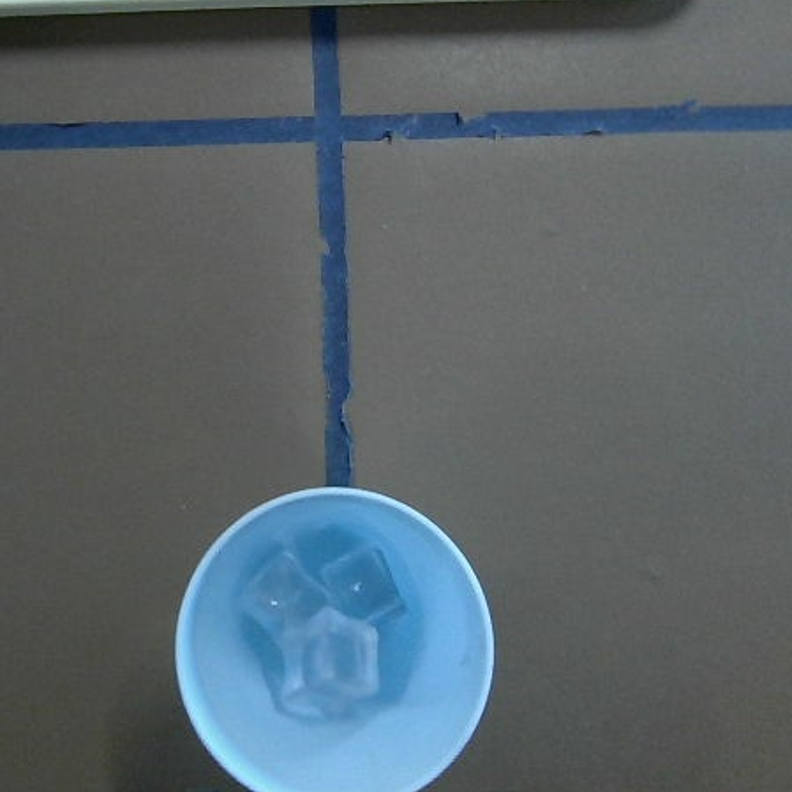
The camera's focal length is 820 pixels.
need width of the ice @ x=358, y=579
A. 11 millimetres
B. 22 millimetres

B. 22 millimetres

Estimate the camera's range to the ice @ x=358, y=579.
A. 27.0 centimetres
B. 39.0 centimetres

A. 27.0 centimetres

